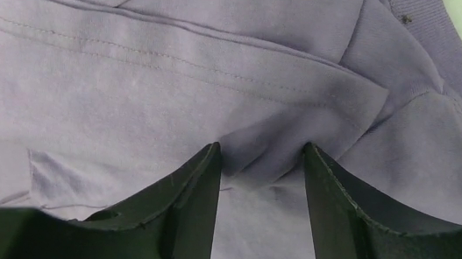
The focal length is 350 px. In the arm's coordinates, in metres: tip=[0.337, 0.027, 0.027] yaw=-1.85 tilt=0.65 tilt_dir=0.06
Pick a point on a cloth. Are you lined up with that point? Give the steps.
Cloth: at (153, 27)
Going straight down, the gripper lands at: (262, 151)
Gap right in the image ≈ -0.044 m
Gap up in the image ≈ 0.052 m
Image right, in the arm's axes = (cos(yaw), sin(yaw)) = (cos(-1.85), sin(-1.85)) = (-0.276, -0.961)
Image up, in the arm's axes = (-sin(yaw), cos(yaw)) = (0.961, -0.276)
Move = gap right × image right + gap up × image up = -0.044 × (-0.276, -0.961) + 0.052 × (0.961, -0.276) = (0.062, 0.028) m
New position = tip + move = (0.337, 0.027) + (0.062, 0.028) = (0.399, 0.055) m
Distance to move = √(0.062² + 0.028²) = 0.068 m
Lined up (within 0.02 m)? 0.068 ≥ 0.02, so no
